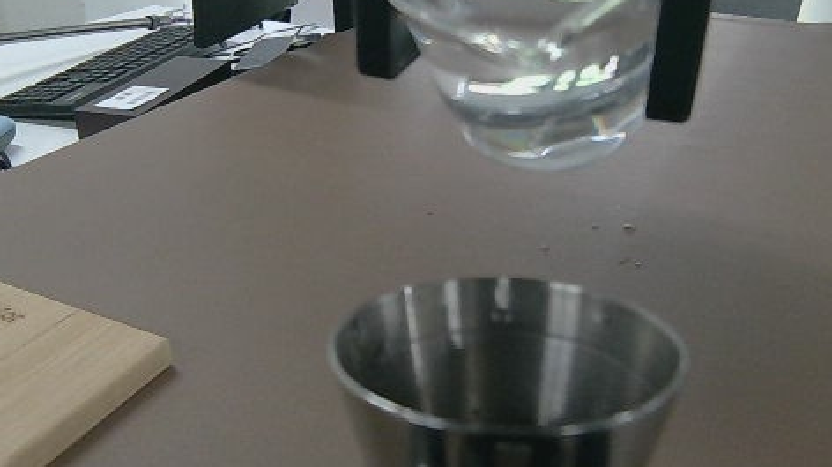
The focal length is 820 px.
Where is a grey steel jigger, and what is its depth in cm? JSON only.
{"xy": [512, 402], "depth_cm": 12.2}
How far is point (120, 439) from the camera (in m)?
0.39
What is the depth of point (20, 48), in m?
1.38
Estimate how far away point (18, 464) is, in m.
0.35
